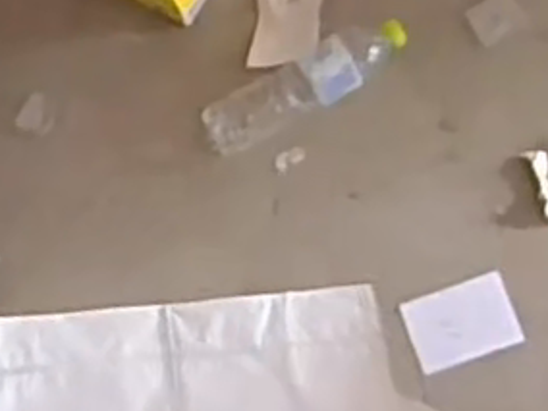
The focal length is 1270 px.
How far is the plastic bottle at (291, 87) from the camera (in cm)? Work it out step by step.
Edge pixels: (209, 142), (405, 28)
Physical size ≈ 25.4 cm
Apparent size = √((405 - 209)² + (142 - 28)²) = 227 px
Depth = focal length · physical size / apparent size = 1270 · 25.4 / 227 = 142.1 cm
